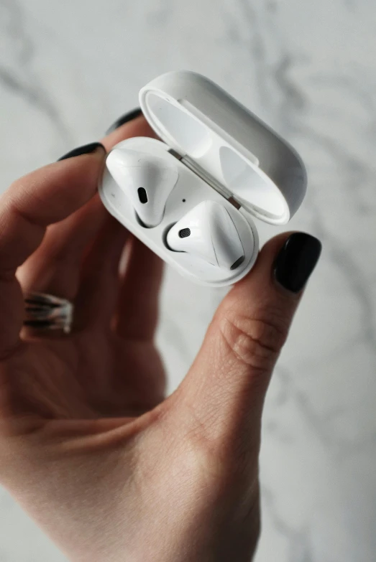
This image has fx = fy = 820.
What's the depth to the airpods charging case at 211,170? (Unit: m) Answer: 0.205 meters
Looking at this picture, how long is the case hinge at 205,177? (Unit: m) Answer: 0.023 meters
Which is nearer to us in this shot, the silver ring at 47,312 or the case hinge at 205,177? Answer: the case hinge
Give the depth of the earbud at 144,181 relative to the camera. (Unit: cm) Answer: 19.1 centimeters
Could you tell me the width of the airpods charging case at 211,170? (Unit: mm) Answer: 45 millimeters
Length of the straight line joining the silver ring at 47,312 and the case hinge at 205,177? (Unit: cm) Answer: 7.7 centimeters
